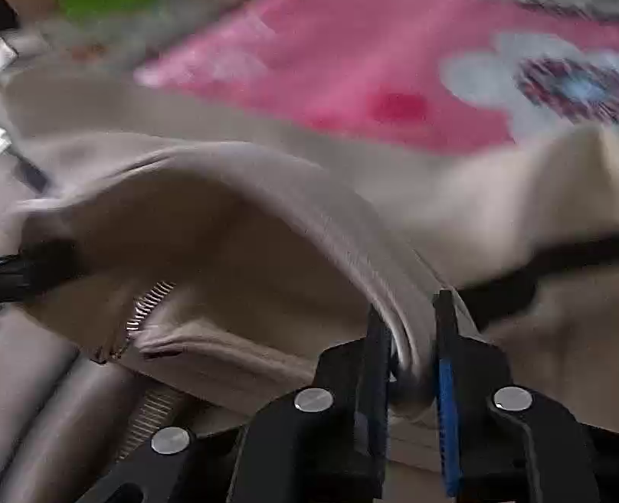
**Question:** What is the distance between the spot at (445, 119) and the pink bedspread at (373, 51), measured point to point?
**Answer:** about 0.133 m

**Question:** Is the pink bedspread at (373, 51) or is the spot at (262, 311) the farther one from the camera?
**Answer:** the pink bedspread at (373, 51)

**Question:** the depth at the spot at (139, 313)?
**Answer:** about 0.177 m

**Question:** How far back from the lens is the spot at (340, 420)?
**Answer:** about 0.082 m

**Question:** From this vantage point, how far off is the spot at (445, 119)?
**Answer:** about 0.333 m

